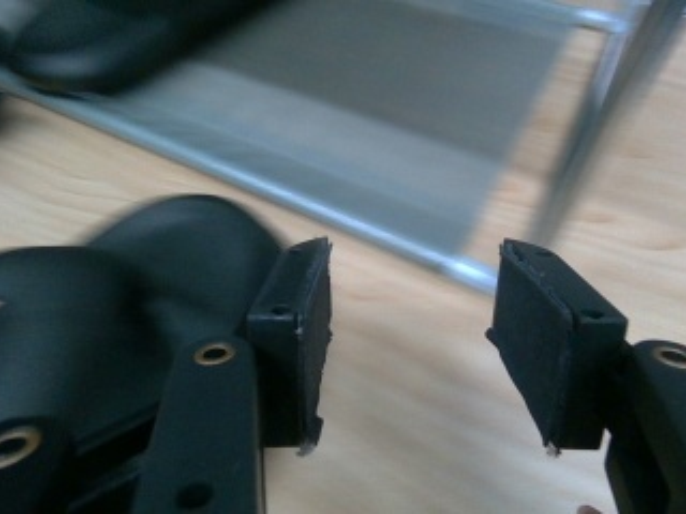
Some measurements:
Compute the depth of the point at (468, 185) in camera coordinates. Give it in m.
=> 0.233 m.
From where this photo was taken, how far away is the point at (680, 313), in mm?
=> 189 mm.
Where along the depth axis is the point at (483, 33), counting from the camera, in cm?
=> 32.0 cm.
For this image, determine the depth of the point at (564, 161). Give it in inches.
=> 6.0 in.
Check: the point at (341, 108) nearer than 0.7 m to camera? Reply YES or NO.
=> YES.
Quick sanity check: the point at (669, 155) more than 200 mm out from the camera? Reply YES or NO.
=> YES.
